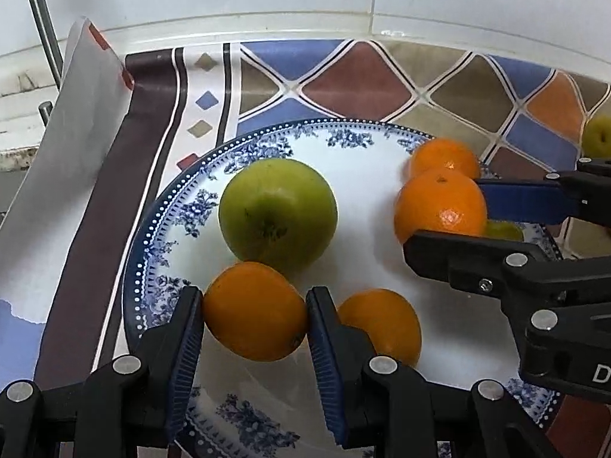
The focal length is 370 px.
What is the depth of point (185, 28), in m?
0.265
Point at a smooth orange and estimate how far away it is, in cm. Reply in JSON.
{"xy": [438, 200], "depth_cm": 12.7}
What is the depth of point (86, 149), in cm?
21.0
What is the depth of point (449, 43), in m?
0.265
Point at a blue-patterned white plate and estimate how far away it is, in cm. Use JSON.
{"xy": [256, 432], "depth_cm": 10.9}
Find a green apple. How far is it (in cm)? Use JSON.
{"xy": [276, 209], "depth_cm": 13.9}
